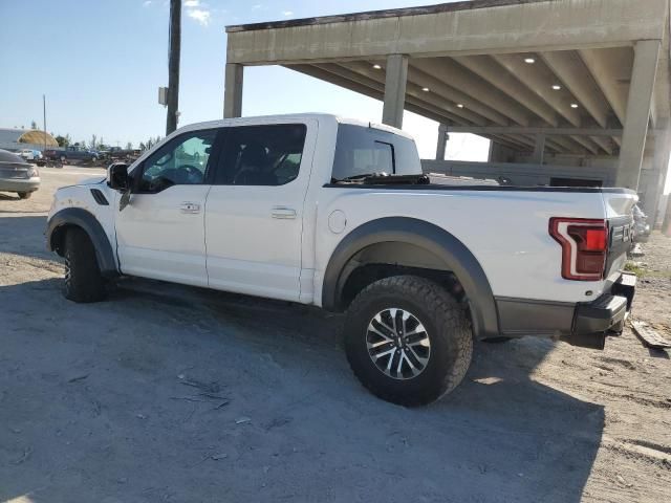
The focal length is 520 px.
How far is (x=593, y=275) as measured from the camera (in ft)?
9.61

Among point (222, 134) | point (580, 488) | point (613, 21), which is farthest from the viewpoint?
point (613, 21)

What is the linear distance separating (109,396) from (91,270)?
2335 millimetres

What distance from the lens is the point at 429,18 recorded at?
11.0 meters

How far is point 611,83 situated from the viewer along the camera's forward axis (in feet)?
53.8

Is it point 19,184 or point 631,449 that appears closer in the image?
point 631,449

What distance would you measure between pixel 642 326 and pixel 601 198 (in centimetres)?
376

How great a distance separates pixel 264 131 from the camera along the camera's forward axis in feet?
14.3

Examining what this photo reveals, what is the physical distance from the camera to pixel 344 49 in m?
12.1

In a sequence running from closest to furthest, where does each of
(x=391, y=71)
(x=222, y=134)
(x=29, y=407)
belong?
(x=29, y=407) → (x=222, y=134) → (x=391, y=71)

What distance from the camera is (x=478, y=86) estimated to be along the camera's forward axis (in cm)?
1792

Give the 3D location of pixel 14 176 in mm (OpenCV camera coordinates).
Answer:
(-8351, -1948, 13469)

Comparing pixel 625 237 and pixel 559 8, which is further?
pixel 559 8

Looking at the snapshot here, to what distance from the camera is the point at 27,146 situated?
6469cm

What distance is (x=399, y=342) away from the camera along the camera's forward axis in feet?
11.5

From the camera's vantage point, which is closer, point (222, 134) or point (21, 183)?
point (222, 134)

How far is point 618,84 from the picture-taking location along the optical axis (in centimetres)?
1700

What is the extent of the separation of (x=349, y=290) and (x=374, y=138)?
4.62 feet

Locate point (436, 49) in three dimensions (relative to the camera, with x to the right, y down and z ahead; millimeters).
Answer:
(2153, -4296, 11031)

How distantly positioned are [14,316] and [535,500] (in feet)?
15.2

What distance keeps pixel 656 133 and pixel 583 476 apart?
2426 centimetres

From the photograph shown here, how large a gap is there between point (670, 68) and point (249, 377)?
15874 millimetres

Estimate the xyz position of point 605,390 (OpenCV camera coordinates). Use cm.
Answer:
(211, 108, 405)
